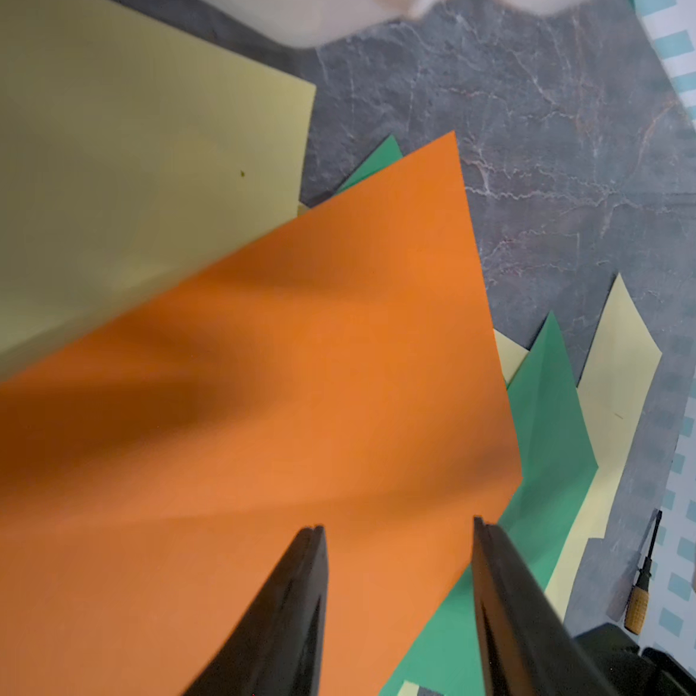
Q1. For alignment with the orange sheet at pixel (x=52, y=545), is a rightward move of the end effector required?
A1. No

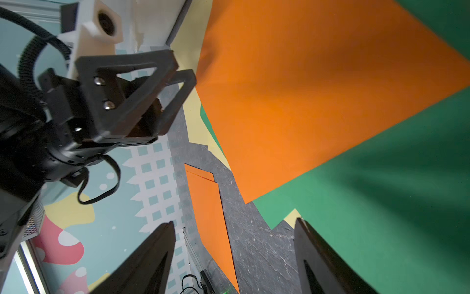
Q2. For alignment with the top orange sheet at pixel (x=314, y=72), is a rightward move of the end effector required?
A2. Yes

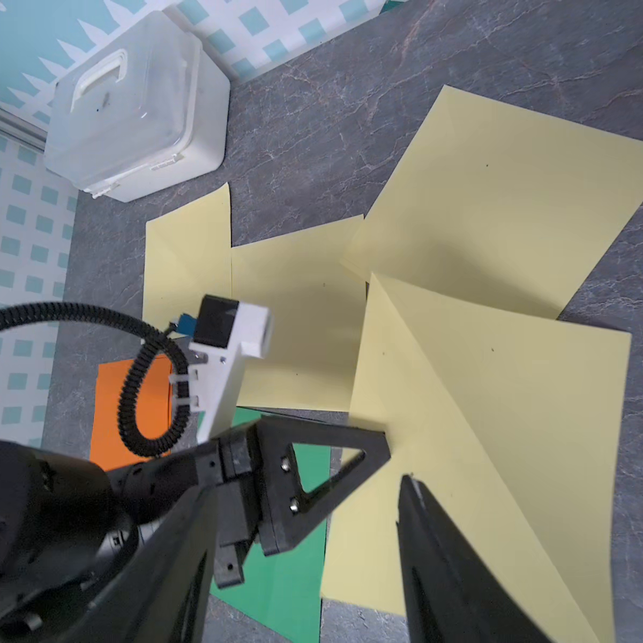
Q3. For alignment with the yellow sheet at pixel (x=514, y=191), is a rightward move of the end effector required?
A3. Yes

